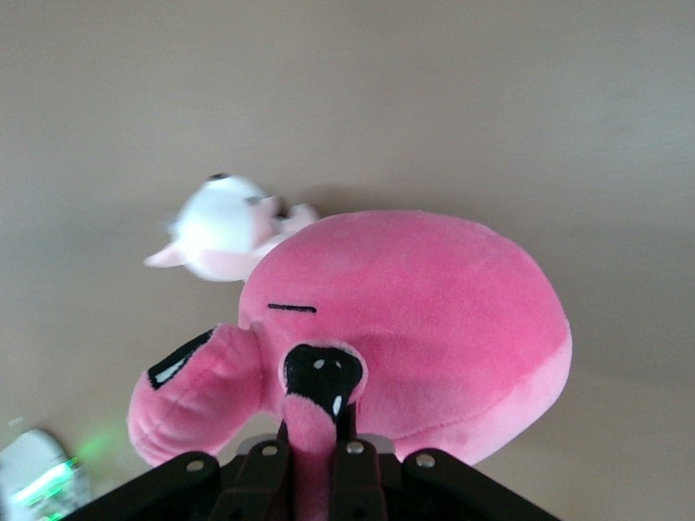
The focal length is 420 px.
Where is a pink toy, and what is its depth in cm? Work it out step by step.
Location: (438, 320)
Edge pixels: (131, 440), (550, 285)
Size in pixels = sqrt((550 - 131)^2 + (440 - 285)^2) = 447 px
True size: about 20.0 cm
Distance from the camera = focal length * true size / size in pixels = 420 * 20.0 / 447 = 18.8 cm
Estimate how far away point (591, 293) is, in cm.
45.6
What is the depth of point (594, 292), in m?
0.45
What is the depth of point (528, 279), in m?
0.20
